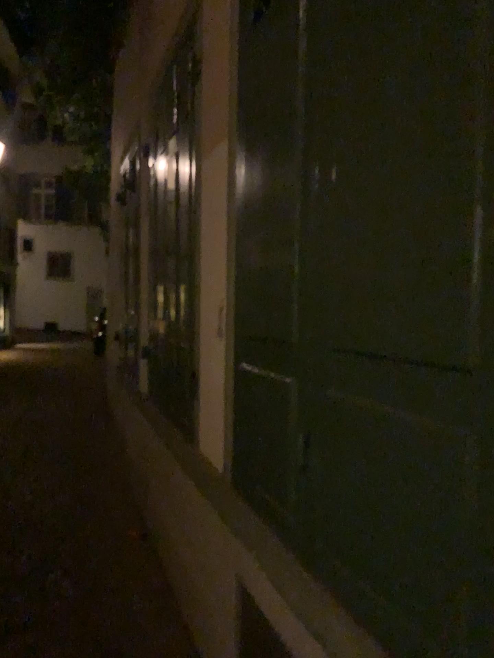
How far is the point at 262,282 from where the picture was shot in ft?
5.79

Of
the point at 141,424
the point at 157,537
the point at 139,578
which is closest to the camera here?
the point at 139,578

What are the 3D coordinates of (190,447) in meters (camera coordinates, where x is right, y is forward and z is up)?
(-0.28, 2.78, -0.63)

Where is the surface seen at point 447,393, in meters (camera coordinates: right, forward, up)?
(0.34, 0.93, -0.12)

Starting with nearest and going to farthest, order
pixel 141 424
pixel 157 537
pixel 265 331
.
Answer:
pixel 265 331 < pixel 157 537 < pixel 141 424

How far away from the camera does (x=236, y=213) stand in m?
2.03

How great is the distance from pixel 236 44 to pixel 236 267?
2.73 ft

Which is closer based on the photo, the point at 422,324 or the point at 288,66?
the point at 422,324

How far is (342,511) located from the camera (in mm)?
1254

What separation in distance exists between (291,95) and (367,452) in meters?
1.01

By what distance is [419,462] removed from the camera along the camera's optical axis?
99cm

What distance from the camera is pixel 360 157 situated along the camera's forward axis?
1.19m

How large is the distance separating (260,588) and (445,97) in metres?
1.52

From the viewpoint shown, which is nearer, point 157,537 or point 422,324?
point 422,324

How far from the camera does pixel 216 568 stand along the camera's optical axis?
224 centimetres

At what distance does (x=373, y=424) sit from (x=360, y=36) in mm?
829

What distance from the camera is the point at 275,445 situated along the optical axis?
165 centimetres

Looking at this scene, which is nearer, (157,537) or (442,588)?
(442,588)

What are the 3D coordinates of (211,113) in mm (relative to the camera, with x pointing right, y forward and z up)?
(-149, 2373, 892)

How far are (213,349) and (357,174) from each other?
4.10ft

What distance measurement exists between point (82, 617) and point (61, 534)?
1045mm

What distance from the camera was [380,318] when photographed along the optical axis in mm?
1114

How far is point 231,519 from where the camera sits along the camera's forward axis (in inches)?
80.7
